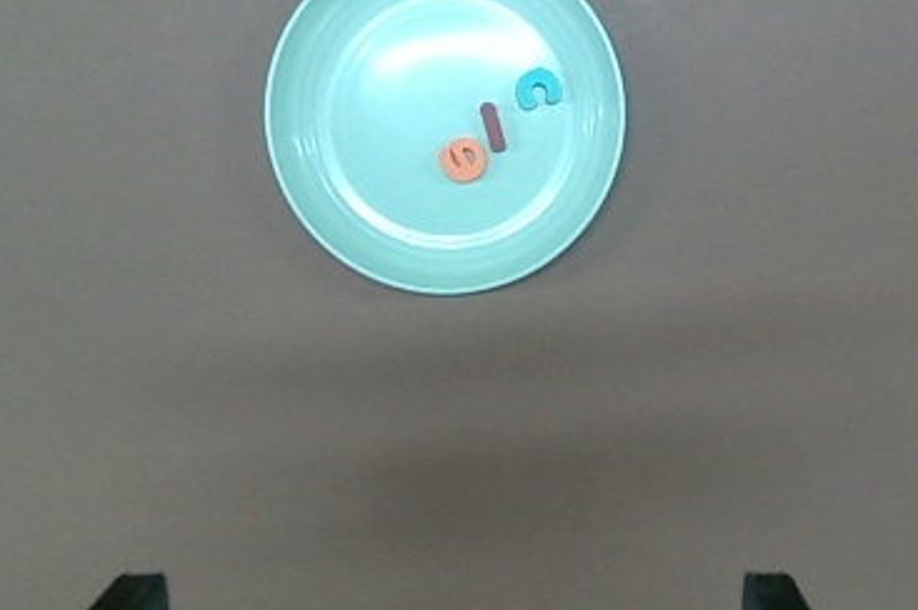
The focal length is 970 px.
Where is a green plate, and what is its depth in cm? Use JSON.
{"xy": [431, 28], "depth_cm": 54.6}
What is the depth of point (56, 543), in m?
0.581
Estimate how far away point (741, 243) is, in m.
0.565
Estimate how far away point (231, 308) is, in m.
0.567
